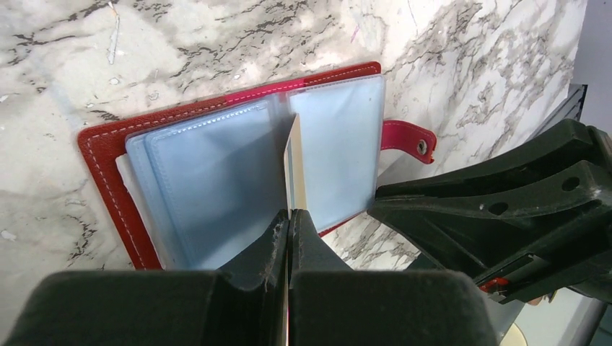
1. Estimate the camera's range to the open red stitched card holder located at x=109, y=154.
11.8 cm
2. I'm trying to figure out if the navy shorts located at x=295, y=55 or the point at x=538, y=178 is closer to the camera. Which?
I can't spot any navy shorts.
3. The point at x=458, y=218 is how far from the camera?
18.7 cm
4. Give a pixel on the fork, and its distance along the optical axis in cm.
I can't answer that: there isn't a fork in the photo.
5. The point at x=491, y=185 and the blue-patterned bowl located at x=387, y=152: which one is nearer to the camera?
No blue-patterned bowl in view, so I can't say.
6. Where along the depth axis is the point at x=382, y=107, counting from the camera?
19.0 cm
